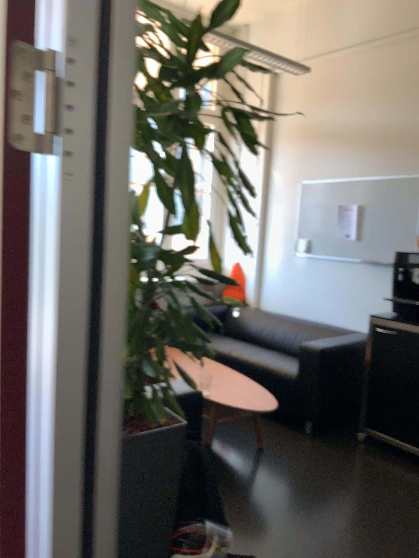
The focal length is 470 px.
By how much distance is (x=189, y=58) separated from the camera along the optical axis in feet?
4.87

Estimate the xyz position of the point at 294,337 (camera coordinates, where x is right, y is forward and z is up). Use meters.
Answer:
(0.67, 3.74, -0.48)

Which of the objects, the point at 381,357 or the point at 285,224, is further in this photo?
the point at 285,224

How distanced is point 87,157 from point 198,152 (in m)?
1.07

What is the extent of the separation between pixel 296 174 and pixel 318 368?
6.58 feet

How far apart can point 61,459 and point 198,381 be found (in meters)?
2.32

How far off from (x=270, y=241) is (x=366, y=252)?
1.15m

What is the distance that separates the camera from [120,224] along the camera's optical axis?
631mm

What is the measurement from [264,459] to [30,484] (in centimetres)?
255

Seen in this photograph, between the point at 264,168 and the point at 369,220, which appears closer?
the point at 369,220

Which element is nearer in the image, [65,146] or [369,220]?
[65,146]

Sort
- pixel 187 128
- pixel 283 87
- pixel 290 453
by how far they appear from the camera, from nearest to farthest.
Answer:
pixel 187 128
pixel 290 453
pixel 283 87

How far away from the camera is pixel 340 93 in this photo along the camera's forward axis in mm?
4078

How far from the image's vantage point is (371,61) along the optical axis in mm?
3842

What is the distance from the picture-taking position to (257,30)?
467 cm

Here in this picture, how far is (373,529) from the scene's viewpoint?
2.31 m

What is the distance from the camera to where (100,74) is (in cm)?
59

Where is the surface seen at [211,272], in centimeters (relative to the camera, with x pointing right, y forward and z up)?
(0, 158, 2)

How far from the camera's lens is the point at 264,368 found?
3572 mm

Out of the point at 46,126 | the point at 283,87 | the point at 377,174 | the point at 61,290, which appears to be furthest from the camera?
the point at 283,87

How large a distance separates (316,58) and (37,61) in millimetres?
4248

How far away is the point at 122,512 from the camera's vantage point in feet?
5.11

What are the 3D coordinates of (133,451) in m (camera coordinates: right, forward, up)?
(-0.25, 1.54, -0.57)
